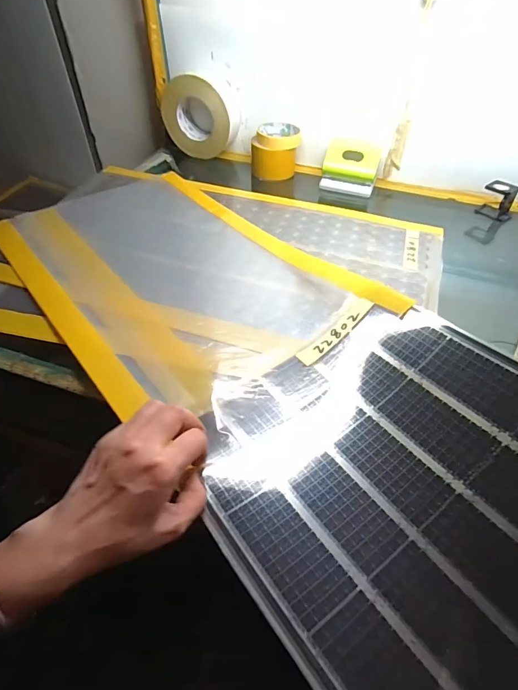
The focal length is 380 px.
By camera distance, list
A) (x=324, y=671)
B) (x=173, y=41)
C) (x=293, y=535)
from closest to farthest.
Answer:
(x=324, y=671) < (x=293, y=535) < (x=173, y=41)

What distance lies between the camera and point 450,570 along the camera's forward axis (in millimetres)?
275

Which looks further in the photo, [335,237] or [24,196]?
[24,196]

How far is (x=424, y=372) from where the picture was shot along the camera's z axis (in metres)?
0.383

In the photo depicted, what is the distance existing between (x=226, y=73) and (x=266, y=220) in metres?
0.344

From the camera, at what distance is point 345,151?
72.7 cm

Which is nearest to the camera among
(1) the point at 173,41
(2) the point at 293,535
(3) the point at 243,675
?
(2) the point at 293,535

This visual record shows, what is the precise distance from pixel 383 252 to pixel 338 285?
0.458ft

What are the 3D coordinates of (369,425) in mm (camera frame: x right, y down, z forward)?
(109, 80, 365)

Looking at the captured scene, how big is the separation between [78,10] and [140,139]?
9.68 inches

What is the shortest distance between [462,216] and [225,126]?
0.492m

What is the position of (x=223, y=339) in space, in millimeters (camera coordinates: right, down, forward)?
(-42, -5, 453)

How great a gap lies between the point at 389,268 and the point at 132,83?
0.742 metres

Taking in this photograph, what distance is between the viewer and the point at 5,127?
1.132 m

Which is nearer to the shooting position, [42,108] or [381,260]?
[381,260]

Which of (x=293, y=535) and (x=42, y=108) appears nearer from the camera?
(x=293, y=535)

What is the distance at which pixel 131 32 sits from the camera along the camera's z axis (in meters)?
0.823

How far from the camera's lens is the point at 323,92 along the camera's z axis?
79.7 cm

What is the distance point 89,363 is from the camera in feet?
1.368

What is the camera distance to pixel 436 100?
77.1cm

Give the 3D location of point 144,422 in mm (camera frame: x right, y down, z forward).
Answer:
(-85, 59, 281)

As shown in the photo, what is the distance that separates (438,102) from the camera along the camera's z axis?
30.33 inches

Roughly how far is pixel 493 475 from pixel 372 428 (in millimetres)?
106
